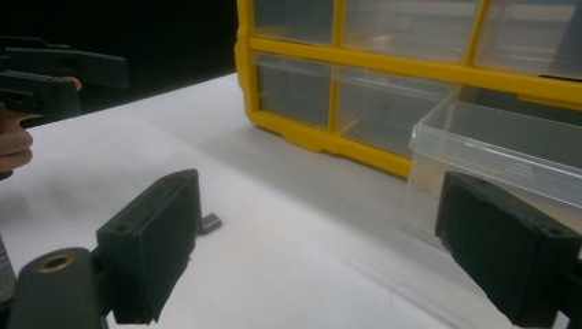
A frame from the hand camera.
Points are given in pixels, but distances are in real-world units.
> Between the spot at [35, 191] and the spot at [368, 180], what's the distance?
About 34.3 centimeters.
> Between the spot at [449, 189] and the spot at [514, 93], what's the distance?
About 18.6 centimeters.
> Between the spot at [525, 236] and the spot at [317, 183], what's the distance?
About 24.7 centimeters.
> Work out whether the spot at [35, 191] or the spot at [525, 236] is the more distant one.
The spot at [35, 191].
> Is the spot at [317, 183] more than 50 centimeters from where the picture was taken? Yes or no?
No.
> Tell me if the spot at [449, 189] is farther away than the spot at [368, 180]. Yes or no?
No.
